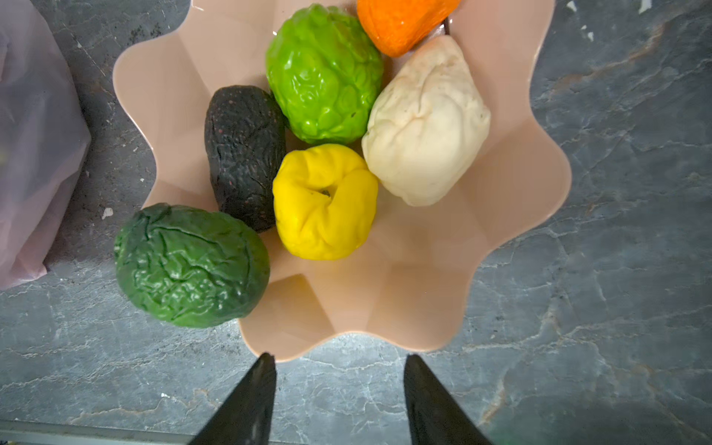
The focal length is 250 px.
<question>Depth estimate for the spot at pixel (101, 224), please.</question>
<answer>Around 23.0 cm.</answer>
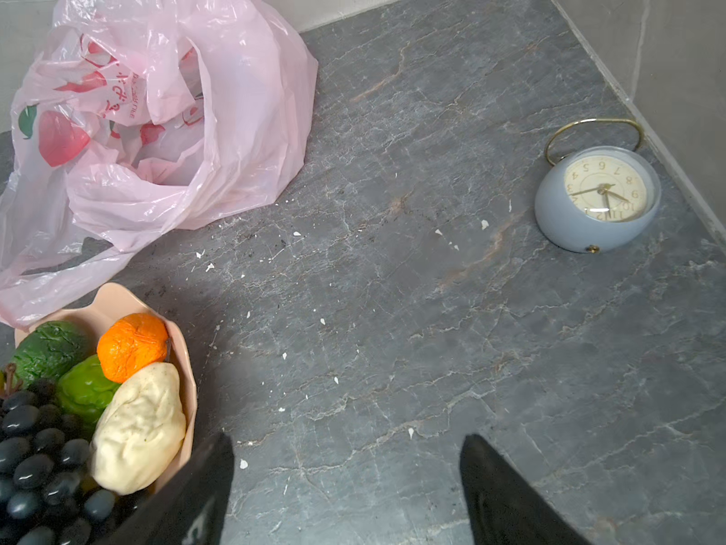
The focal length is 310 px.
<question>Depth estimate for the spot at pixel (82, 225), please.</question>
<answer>Around 30.8 cm.</answer>
